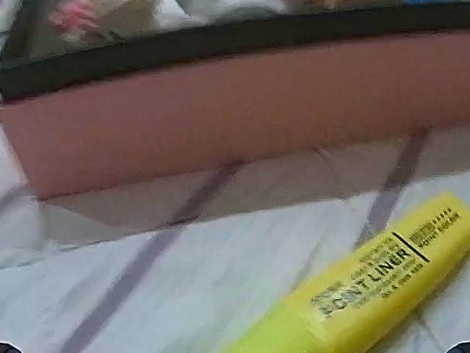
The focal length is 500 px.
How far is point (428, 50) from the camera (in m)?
0.165
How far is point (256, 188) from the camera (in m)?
0.178
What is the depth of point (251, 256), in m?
0.158
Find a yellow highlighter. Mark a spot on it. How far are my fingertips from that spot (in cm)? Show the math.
Where the fingertips would meet: pixel (229, 333), depth ≈ 13.1 cm
Yellow highlighter: pixel (343, 311), depth ≈ 12.8 cm
Ahead = object depth - fingertip depth = 12.8 - 13.1 = -0.3 cm
Right of the fingertips ≈ 3.0 cm
Down from the fingertips ≈ -0.6 cm
Total distance = √(ahead² + right² + down²) = √((-0.3)² + 3.0² + (-0.6)²) = 3.1 cm
